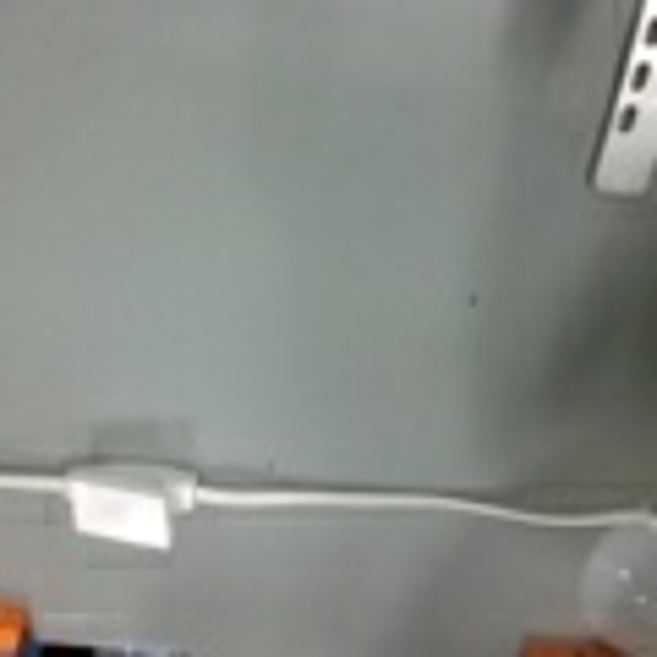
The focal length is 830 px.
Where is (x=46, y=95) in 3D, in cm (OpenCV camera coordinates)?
(-11.2, -9.4, 30.7)

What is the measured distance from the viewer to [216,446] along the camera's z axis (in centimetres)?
38.0

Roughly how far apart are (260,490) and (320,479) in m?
0.028

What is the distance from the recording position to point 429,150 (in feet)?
1.037

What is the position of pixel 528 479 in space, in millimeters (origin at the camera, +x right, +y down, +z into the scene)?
(81, 59, 390)

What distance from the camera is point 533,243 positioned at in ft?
1.100

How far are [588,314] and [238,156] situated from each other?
0.158 metres

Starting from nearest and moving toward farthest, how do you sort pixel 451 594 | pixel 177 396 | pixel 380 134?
pixel 380 134, pixel 177 396, pixel 451 594

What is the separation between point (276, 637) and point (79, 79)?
292mm

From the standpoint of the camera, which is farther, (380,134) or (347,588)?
(347,588)

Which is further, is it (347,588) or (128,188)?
(347,588)

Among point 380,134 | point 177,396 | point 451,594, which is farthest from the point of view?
point 451,594

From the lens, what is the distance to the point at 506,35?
0.297 metres

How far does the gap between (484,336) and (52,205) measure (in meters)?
0.183

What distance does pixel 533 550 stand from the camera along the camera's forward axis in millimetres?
414

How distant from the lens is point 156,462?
38.2cm

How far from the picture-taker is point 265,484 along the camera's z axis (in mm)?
390

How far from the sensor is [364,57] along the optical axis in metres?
0.299

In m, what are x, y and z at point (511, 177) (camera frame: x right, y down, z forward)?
(0.061, -0.068, 0.322)

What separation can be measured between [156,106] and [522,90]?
5.31 inches

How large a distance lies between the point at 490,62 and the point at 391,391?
14.2 cm

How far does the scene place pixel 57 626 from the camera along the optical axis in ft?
1.434

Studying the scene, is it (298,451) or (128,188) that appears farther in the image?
(298,451)
